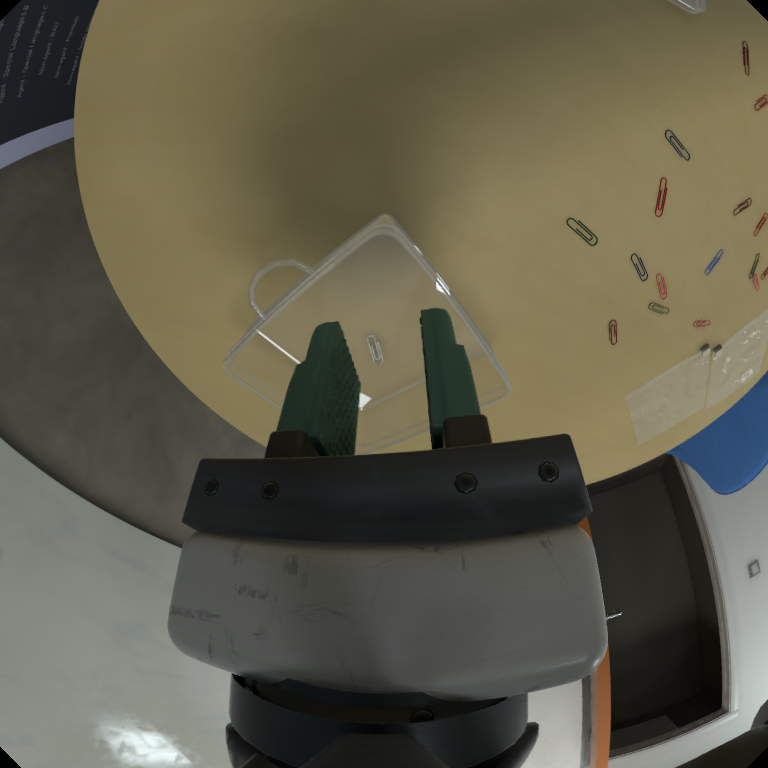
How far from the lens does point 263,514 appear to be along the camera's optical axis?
6.3cm

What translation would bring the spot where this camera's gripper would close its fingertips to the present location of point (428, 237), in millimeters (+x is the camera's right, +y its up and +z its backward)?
(24, 70, -36)

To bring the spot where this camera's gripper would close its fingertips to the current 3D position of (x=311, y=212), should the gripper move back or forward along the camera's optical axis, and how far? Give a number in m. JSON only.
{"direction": "forward", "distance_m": 0.025}

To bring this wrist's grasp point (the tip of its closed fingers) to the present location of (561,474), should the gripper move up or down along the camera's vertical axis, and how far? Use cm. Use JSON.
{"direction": "down", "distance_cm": 3.2}

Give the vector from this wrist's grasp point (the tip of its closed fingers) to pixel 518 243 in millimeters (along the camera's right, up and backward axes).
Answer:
(78, 70, -34)

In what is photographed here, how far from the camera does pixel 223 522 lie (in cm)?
6.3

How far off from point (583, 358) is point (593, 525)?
3.063 meters

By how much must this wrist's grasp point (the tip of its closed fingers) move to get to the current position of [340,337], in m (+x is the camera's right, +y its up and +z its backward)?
(-0.018, 0.004, 0.014)

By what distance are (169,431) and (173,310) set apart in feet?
1.360

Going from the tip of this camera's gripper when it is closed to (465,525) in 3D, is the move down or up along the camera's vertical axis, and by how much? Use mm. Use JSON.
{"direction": "down", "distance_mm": 40}

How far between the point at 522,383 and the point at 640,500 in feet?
10.497

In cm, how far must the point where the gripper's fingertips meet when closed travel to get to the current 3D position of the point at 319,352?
3.4

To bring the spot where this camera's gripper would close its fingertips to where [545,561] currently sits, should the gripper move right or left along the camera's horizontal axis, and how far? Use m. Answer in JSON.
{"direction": "right", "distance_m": 0.028}

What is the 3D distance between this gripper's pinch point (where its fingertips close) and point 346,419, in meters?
0.034

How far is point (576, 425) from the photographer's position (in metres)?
0.303

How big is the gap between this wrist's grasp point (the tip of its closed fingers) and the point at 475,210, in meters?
0.098

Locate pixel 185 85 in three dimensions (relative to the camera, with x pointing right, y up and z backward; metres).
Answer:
(-0.104, 0.157, -0.090)

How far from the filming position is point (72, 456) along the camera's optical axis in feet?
1.025

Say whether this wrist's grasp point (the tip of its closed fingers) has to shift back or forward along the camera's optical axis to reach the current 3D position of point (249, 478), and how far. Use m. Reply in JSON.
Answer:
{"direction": "back", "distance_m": 0.061}

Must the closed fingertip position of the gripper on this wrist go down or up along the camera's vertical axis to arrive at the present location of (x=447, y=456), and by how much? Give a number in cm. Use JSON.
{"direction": "down", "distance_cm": 2.9}
